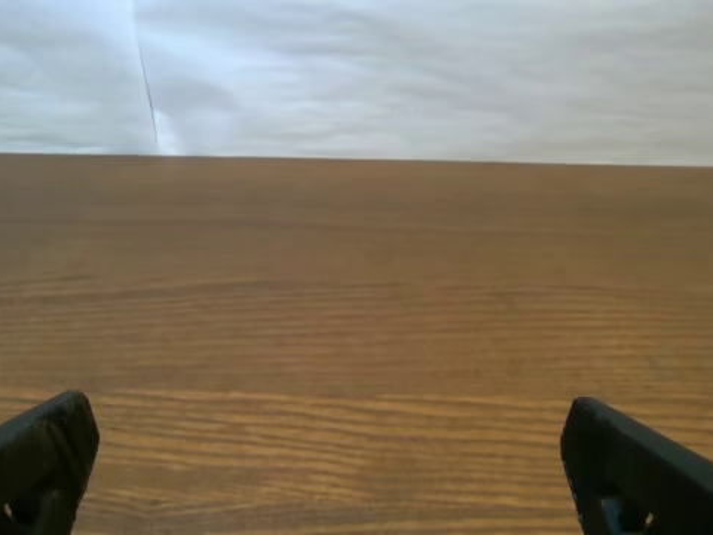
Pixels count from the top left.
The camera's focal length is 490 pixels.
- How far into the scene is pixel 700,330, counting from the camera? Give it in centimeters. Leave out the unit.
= 37.9
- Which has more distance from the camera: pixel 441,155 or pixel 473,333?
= pixel 441,155
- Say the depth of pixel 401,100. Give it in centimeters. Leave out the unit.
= 57.6
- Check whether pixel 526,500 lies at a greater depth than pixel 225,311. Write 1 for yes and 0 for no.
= 0
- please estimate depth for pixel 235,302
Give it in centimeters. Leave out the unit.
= 38.2
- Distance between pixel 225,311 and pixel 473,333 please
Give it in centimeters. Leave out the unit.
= 19.0
